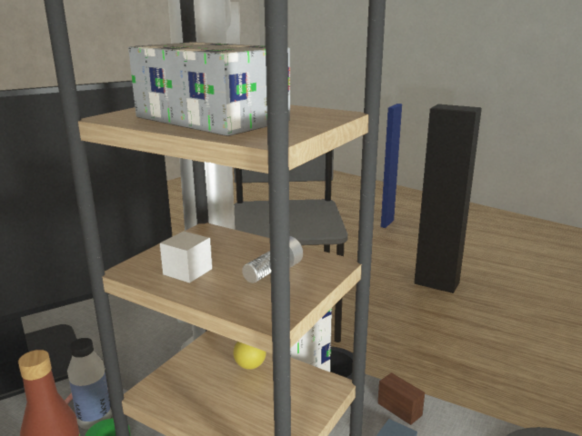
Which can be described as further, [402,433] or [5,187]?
[5,187]

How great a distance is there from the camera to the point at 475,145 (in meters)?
2.27

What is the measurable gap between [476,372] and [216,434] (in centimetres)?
162.0

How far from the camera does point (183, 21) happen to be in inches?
22.77

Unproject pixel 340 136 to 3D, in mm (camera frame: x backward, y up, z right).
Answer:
(-459, 70, 43)

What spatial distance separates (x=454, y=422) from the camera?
31.60 inches

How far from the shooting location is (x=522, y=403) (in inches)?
70.58

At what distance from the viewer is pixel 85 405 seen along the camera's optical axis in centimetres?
77.8

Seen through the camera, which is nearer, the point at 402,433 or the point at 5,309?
the point at 402,433

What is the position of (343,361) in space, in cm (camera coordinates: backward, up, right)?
(-89.1, -23.9, 8.7)

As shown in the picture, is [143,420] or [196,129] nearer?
[196,129]

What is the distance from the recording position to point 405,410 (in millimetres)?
799

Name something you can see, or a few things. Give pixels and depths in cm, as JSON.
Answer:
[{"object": "bottle", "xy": [88, 384], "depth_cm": 76.7}, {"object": "block", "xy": [401, 398], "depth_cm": 79.8}, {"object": "cube", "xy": [185, 256], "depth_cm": 51.6}, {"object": "box", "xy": [202, 85], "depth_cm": 42.2}]

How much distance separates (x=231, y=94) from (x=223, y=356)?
377 mm

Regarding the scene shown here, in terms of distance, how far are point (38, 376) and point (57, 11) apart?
14.74 inches

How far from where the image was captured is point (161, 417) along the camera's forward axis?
0.57 metres

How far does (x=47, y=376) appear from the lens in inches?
22.96

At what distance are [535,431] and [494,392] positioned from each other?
46.57 inches
